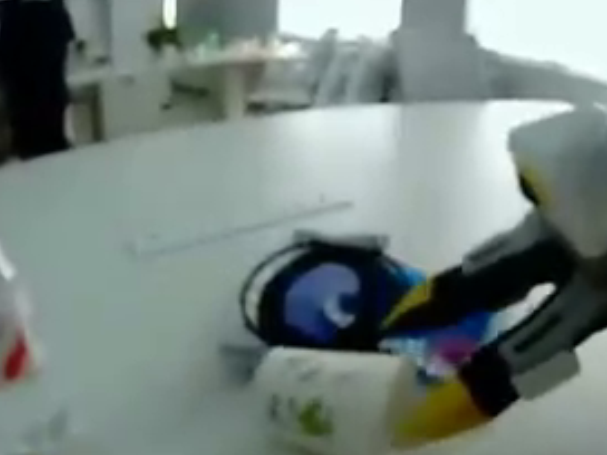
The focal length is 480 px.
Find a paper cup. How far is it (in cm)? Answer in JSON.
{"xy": [326, 400], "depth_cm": 24.3}
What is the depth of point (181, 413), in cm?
29.1
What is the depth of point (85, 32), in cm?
461.1
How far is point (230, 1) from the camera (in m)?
4.637
